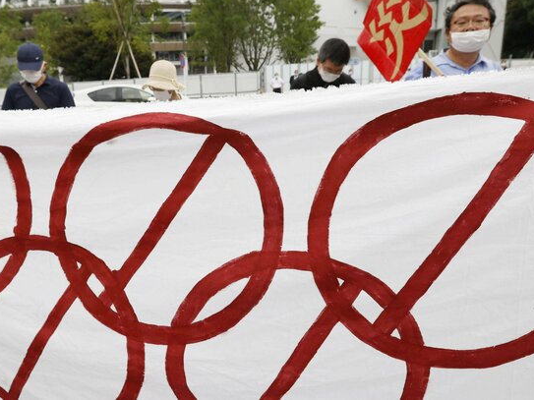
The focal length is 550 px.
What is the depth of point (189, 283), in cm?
151.0
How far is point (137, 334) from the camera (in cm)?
153.4
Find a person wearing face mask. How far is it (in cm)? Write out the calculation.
Pixel: (35, 84)
Endpoints: (17, 50), (49, 108)
Span in the image = √((49 − 17)² + (108 − 50)²) = 66 px
Actual span ≈ 35.8 cm
Distance from the camera = focal length × actual span ÷ span in the image = 550 × 35.8 ÷ 66 = 298.3 cm
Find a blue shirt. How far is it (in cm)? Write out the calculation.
Pixel: (452, 67)
Endpoints: (407, 71), (500, 64)
Span in the image = √((500 − 407)² + (71 − 64)²) = 93 px
Actual span ≈ 38.1 cm
Distance from the camera = focal length × actual span ÷ span in the image = 550 × 38.1 ÷ 93 = 225.3 cm
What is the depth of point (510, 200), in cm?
134.7
